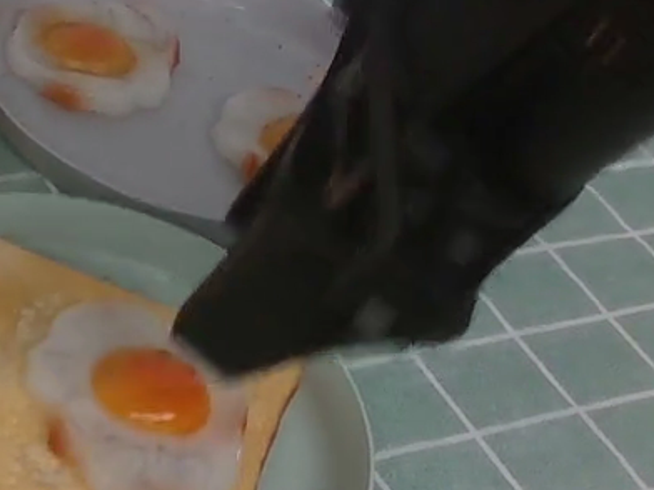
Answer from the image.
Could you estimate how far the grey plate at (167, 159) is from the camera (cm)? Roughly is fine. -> 60
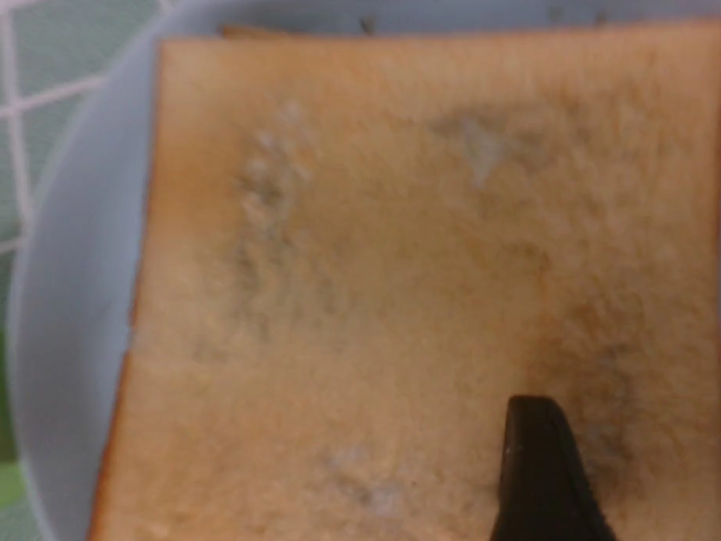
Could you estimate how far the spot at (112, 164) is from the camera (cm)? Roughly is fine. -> 18
